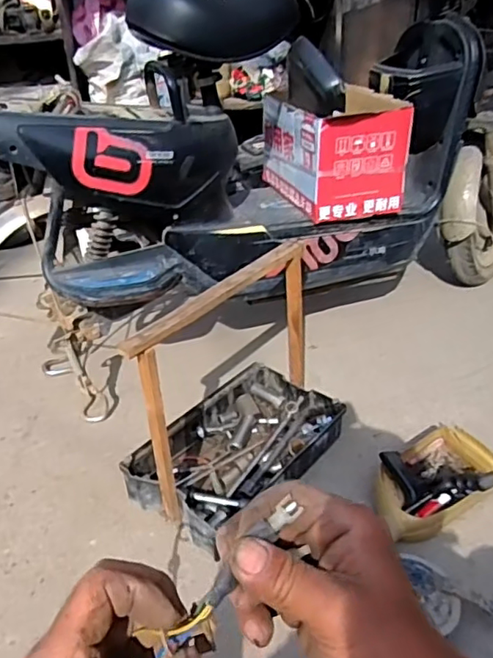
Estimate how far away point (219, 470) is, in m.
1.00
